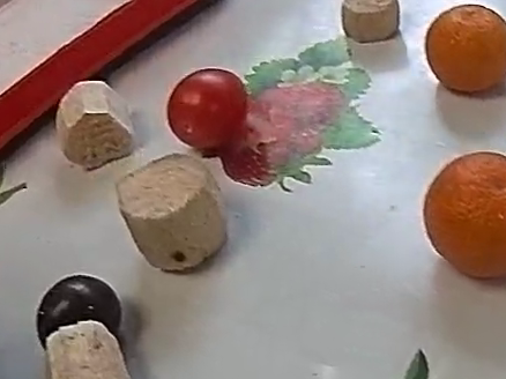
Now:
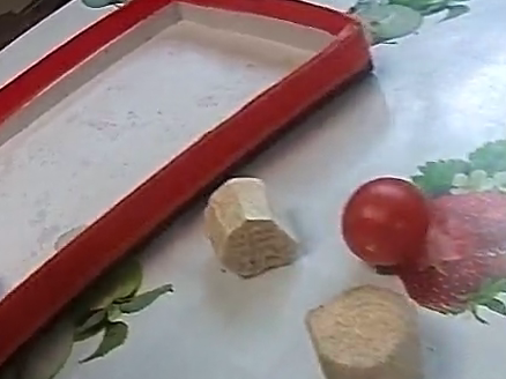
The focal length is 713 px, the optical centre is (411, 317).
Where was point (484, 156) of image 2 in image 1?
[313, 54]
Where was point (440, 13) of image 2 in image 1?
out of view
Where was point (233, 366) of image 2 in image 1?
[67, 244]
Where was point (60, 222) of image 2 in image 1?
out of view
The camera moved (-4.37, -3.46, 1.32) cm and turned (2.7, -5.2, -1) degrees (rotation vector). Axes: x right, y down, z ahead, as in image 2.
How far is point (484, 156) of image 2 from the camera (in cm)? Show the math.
In image 1: (313, 54)
Lens distortion: too large to triangulate
Depth: about 28.9 cm
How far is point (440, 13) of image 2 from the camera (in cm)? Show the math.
In image 1: out of view, so can't triangulate
Depth: about 37.9 cm
